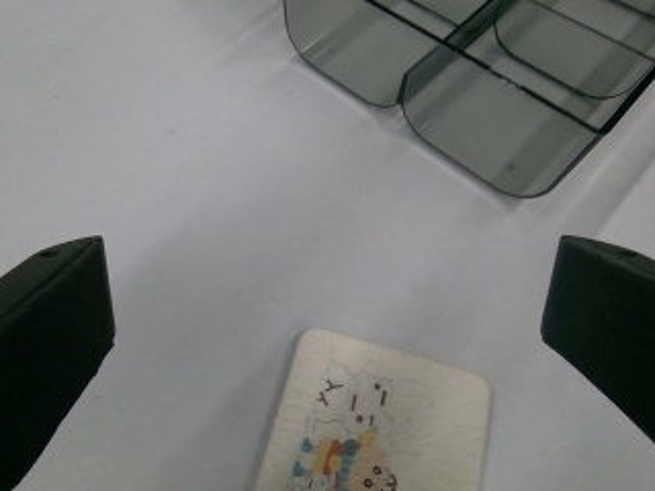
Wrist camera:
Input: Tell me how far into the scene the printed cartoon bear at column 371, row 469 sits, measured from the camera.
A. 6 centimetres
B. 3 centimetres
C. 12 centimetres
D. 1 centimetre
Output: C
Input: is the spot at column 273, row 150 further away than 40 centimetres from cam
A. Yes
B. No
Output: B
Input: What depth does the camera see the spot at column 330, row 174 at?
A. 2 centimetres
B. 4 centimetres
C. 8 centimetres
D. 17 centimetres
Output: D
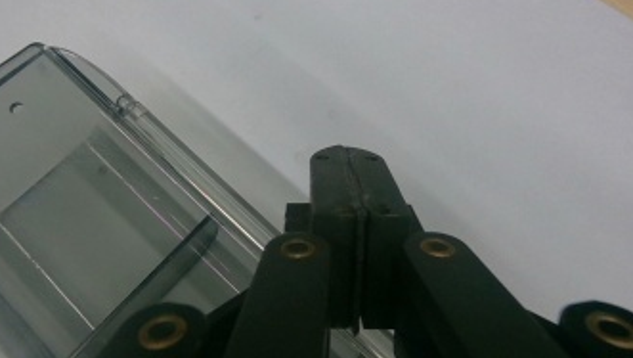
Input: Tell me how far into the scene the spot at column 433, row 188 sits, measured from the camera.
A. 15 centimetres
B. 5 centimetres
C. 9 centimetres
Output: A
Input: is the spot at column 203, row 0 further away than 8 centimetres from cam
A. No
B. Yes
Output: B
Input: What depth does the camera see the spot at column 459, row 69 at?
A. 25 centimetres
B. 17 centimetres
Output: B
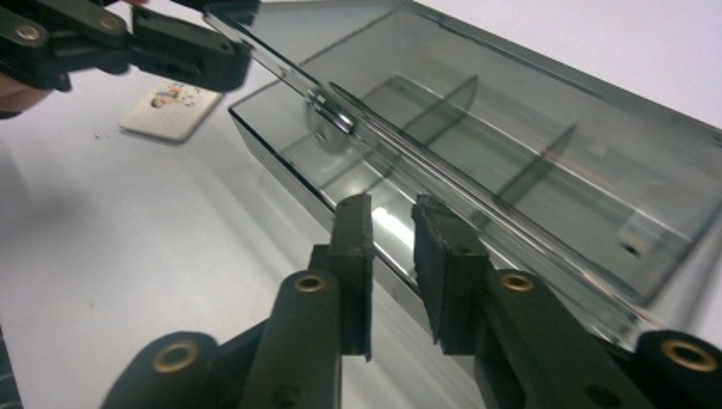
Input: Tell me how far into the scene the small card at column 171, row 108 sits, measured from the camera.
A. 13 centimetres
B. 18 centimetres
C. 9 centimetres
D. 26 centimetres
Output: D
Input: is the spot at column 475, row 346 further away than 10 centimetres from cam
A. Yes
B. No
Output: B
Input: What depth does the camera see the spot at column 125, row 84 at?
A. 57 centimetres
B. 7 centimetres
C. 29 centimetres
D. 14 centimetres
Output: C
